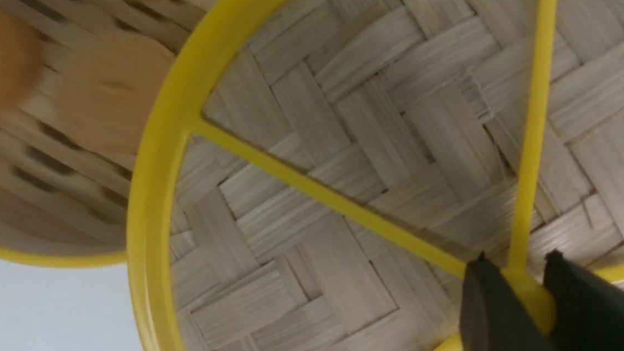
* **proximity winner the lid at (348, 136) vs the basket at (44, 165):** The lid.
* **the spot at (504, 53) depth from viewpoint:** 13 cm.
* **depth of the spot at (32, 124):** 29 cm.
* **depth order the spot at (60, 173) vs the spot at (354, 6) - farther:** The spot at (60, 173).
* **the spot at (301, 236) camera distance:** 14 cm.
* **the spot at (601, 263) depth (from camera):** 13 cm.
